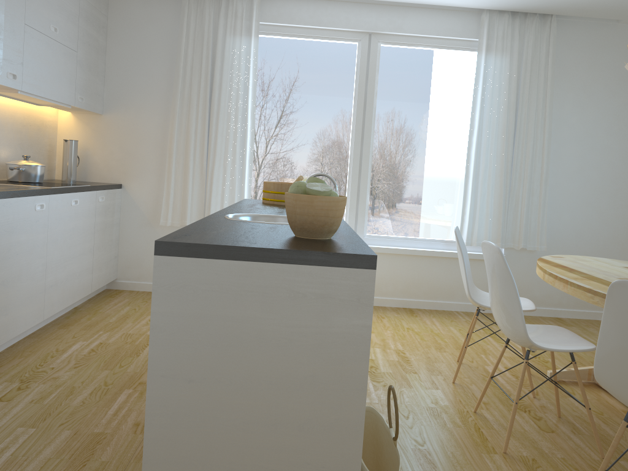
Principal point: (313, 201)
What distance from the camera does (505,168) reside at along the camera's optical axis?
482 cm

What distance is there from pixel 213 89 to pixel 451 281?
2.75 m

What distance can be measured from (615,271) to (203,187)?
321cm

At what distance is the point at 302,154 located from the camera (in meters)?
4.96

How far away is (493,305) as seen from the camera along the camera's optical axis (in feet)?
8.59

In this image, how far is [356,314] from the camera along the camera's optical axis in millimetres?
1480

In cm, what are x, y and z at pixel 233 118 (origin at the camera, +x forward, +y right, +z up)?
(475, -71, 72)

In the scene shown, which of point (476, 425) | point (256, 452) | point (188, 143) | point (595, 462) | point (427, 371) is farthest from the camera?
point (188, 143)

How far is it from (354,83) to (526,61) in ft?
5.02

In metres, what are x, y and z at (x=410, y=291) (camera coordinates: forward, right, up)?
(4.96, 0.88, -0.83)

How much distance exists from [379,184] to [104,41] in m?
2.74

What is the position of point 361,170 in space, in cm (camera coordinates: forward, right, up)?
(496, 43, 28)

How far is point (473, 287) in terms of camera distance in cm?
348

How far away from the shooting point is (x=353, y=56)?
493 centimetres

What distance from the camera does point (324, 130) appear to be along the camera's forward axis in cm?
496

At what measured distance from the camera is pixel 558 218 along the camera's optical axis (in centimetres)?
496

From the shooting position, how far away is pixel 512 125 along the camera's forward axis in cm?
481

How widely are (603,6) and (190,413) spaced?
460 centimetres

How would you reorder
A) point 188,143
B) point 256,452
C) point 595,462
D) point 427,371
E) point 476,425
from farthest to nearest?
point 188,143 > point 427,371 > point 476,425 > point 595,462 > point 256,452

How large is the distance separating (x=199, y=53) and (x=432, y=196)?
245 centimetres

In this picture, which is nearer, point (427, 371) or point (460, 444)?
point (460, 444)

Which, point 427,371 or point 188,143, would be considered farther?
point 188,143

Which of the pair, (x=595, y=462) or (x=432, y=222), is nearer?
(x=595, y=462)
